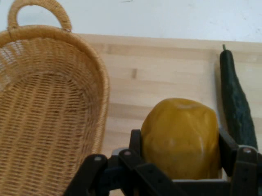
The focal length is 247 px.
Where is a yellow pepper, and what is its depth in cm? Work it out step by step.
Location: (180, 136)
Opposite edges: (141, 141), (218, 137)
Size in pixels = √((218 − 141)² + (141 − 137)²) = 77 px
Real size ≈ 4.9 cm
Distance from the camera = focal length × real size ÷ size in pixels = 247 × 4.9 ÷ 77 = 15.7 cm
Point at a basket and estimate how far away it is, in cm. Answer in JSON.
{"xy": [44, 118], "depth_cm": 39.9}
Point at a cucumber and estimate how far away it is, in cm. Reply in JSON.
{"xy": [237, 106], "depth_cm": 34.1}
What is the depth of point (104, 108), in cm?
32.0
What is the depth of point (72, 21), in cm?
51.5
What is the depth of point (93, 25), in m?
0.500
